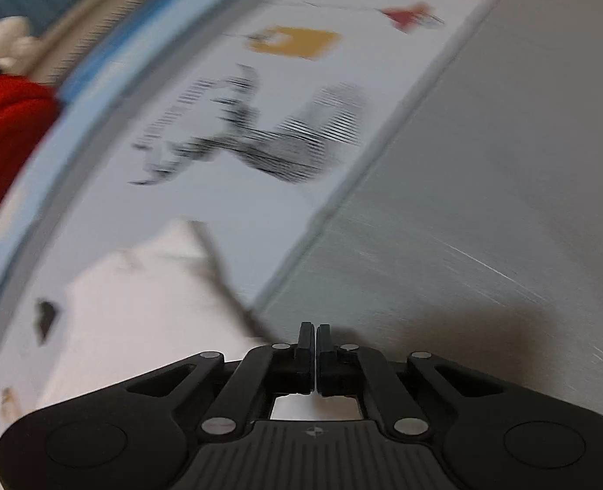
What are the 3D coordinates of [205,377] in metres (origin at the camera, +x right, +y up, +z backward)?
(-0.026, -0.035, -0.079)

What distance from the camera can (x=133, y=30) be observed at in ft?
1.967

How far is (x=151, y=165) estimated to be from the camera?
32.5 centimetres

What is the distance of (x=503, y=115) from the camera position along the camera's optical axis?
21.6 cm

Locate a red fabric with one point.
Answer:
(4, 136)

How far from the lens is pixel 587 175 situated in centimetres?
17.3

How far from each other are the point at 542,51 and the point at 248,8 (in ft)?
1.445

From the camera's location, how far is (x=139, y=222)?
0.967 feet

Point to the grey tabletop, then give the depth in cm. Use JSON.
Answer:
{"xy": [515, 206], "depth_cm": 18.6}

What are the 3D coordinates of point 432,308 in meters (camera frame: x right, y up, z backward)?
(0.078, -0.037, -0.181)

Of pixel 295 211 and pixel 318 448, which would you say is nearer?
pixel 318 448

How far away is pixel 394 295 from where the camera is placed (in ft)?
0.630

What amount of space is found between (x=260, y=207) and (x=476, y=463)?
0.751 feet

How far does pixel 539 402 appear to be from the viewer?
0.173 feet

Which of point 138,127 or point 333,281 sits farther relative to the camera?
point 138,127

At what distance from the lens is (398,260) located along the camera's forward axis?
0.200 m

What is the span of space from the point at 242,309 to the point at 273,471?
18.1 centimetres

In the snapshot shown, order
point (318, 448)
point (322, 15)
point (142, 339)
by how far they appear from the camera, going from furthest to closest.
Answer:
point (322, 15)
point (142, 339)
point (318, 448)

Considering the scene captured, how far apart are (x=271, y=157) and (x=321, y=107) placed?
2.58 inches
